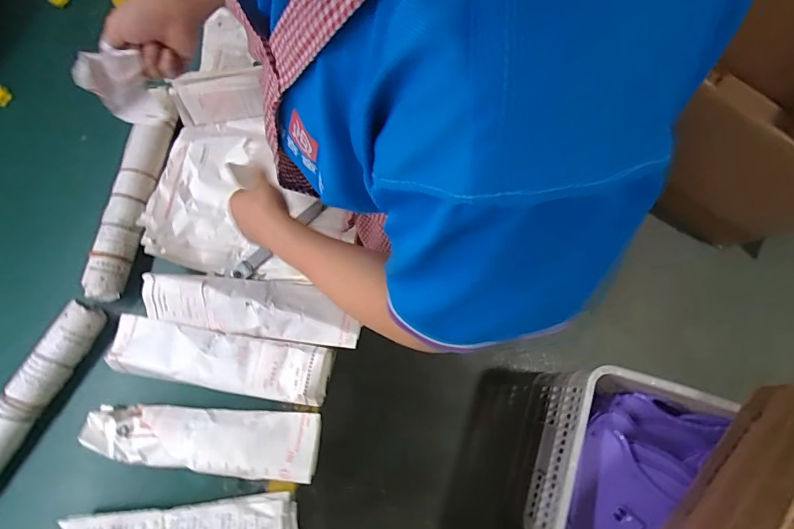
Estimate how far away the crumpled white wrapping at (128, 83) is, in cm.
47.8
